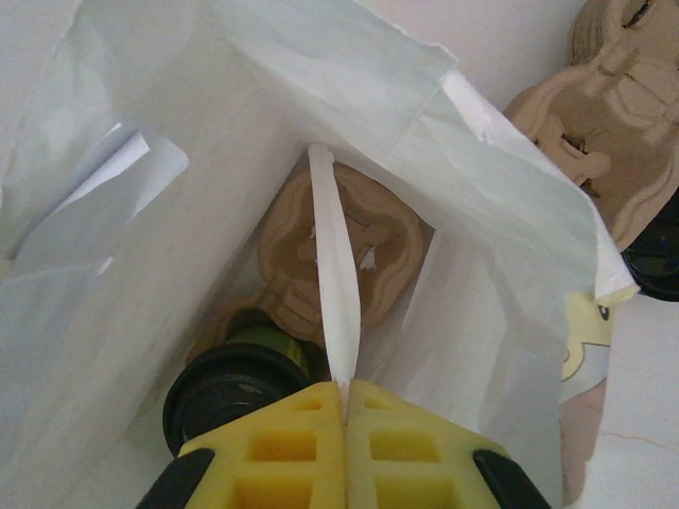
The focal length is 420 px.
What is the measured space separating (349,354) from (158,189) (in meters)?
0.072

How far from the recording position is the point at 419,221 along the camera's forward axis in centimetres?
29.1

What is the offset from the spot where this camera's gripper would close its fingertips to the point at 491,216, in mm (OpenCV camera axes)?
(35, -43, 5)

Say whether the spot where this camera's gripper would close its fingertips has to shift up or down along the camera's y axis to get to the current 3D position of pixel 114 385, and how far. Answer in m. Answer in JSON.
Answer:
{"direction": "down", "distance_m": 0.026}

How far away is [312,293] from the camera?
0.306 meters

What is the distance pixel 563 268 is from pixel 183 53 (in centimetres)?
9.5

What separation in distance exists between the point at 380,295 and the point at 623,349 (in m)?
0.217

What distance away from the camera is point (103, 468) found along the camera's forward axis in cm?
22.1

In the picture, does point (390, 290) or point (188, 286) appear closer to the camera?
point (188, 286)

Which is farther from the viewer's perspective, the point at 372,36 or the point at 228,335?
the point at 228,335

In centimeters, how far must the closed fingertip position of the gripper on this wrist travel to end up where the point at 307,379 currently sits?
14.9

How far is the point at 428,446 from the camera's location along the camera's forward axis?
0.228ft

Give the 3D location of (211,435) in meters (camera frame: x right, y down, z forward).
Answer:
(-0.021, 0.030, 0.069)

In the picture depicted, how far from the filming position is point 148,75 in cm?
8.7

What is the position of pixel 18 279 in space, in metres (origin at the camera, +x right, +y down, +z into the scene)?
(-0.068, 0.005, 0.088)

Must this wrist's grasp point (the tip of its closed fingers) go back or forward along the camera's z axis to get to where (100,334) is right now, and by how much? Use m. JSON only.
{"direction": "forward", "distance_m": 0.055}

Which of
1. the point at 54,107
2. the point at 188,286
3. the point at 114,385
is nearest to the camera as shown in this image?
the point at 54,107

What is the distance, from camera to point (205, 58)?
10.2 centimetres

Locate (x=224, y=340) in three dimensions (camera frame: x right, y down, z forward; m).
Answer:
(-0.085, 0.065, 0.313)

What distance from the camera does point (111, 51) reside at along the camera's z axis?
76mm

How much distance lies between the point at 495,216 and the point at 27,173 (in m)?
0.095

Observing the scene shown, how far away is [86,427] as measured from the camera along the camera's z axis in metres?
0.182

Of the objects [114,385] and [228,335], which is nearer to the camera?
[114,385]

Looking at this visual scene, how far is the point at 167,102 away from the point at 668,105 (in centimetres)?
27.8

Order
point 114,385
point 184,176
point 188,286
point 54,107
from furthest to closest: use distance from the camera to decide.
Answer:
point 188,286, point 114,385, point 184,176, point 54,107

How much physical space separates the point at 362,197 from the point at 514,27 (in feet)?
0.593

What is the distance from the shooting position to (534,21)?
1.029 feet
